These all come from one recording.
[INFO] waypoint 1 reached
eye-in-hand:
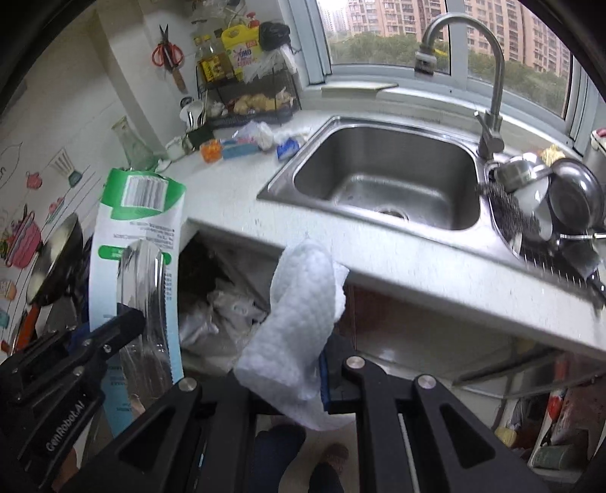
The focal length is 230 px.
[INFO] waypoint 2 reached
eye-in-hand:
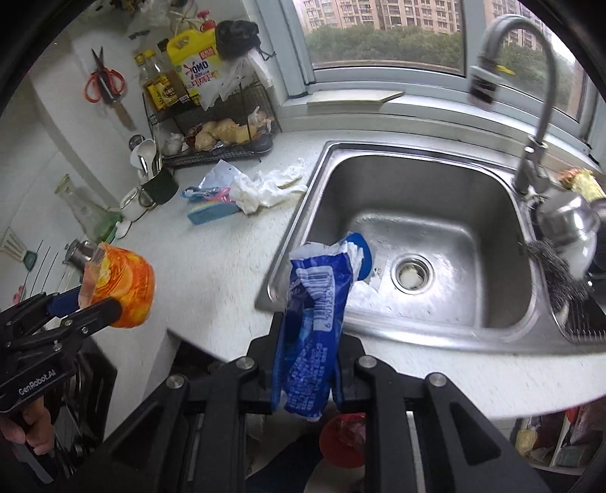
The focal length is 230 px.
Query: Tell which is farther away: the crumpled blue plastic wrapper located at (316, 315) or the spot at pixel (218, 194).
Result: The spot at pixel (218, 194) lies farther out.
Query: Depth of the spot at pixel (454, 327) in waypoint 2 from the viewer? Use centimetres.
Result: Roughly 24.0 centimetres from the viewpoint.
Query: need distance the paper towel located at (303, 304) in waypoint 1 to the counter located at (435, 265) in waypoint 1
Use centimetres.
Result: Approximately 28.9 centimetres.
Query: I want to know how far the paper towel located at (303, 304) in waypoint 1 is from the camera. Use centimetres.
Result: Somewhere near 7.3 centimetres.
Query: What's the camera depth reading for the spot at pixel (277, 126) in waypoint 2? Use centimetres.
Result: I'd estimate 56.6 centimetres.
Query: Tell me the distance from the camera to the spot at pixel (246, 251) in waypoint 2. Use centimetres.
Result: I'd say 37.8 centimetres.
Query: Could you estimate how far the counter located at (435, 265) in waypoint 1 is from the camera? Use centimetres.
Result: Looks like 29.3 centimetres.
